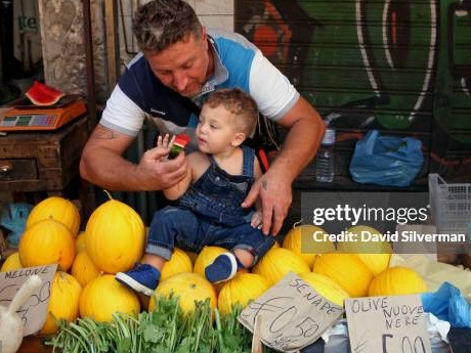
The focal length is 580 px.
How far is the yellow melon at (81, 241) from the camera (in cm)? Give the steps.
Edges: (80, 232), (80, 252)
Real size ≈ 8.3 cm
Size in pixels = 252 - 232 = 20 px
Distance from the camera = focal length * real size / size in pixels = 580 * 8.3 / 20 = 240.7 cm
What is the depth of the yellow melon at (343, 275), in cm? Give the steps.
Edges: (316, 257), (367, 291)
Real size ≈ 22.4 cm
Size in pixels = sqrt((367 - 316)^2 + (291 - 257)^2) = 61 px
Distance from the camera = focal length * real size / size in pixels = 580 * 22.4 / 61 = 213.0 cm
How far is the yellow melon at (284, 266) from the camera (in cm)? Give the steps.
Edges: (253, 272), (300, 256)
Real size ≈ 18.1 cm
Size in pixels = sqrt((300 - 253)^2 + (272 - 256)^2) = 50 px
Distance from the camera = focal length * real size / size in pixels = 580 * 18.1 / 50 = 210.0 cm
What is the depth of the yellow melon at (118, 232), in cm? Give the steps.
Edges: (113, 198), (113, 274)
Real size ≈ 27.5 cm
Size in pixels = 274 - 198 = 76 px
Distance from the camera = focal length * real size / size in pixels = 580 * 27.5 / 76 = 209.9 cm
